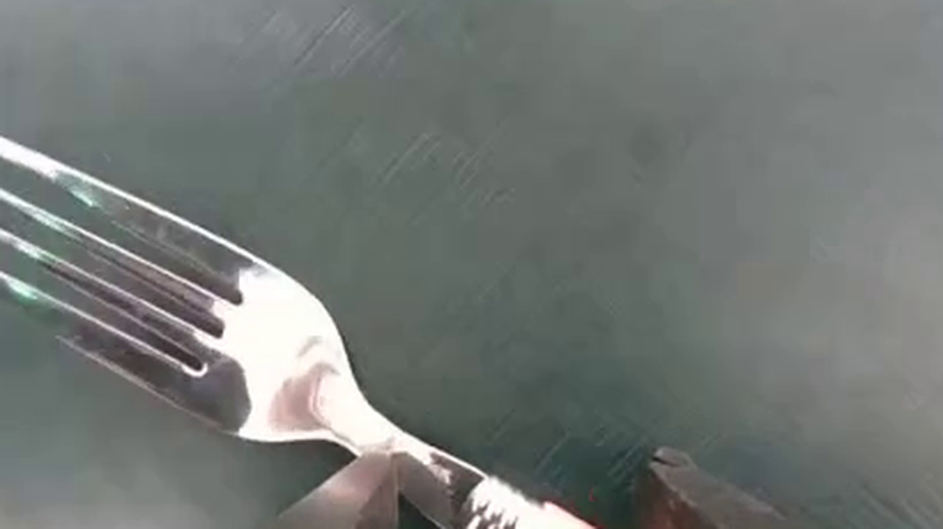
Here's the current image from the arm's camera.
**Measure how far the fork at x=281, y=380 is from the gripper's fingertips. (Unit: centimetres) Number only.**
4

